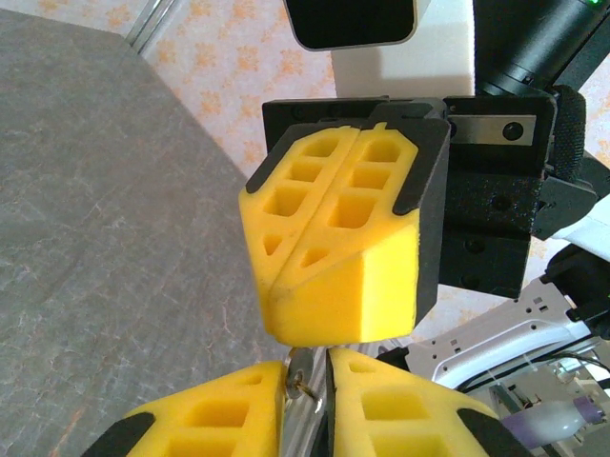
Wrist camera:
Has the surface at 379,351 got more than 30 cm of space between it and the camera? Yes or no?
yes

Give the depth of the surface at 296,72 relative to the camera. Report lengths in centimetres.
Along the camera's viewing axis, the surface at 296,72 is 73 cm out.

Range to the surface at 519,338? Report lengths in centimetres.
From the lens, the surface at 519,338 is about 40 cm away.

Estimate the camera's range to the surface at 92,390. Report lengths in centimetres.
Relative to the camera, the surface at 92,390 sits at a depth of 33 cm.

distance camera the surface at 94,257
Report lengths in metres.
The camera sees the surface at 94,257 at a depth of 0.41 m.

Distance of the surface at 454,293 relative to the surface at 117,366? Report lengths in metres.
The 3D distance between the surface at 117,366 and the surface at 454,293 comes to 0.64 m.

